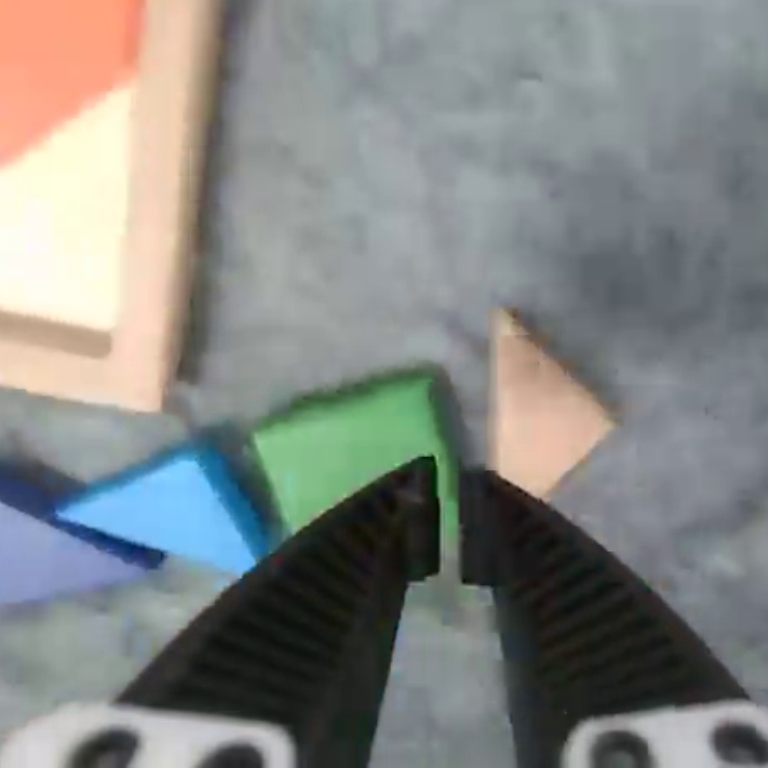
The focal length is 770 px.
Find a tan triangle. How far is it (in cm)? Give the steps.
Pixel: (535, 403)
Endpoints: (487, 434), (560, 364)
Size in pixels = √((560 - 487)² + (434 - 364)²) = 101 px
Real size ≈ 2.1 cm
Distance from the camera = focal length × real size / size in pixels = 770 × 2.1 / 101 = 16.0 cm
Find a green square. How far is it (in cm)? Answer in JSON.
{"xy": [349, 445], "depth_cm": 15.2}
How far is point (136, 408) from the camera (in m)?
0.14
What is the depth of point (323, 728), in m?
0.08
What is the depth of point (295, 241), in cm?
14.7
